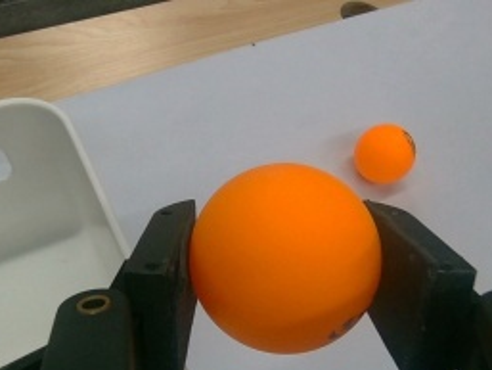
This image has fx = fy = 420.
How broad is the orange ball at pixel (385, 146)?
Options: 3.8 cm | 1.9 cm
3.8 cm
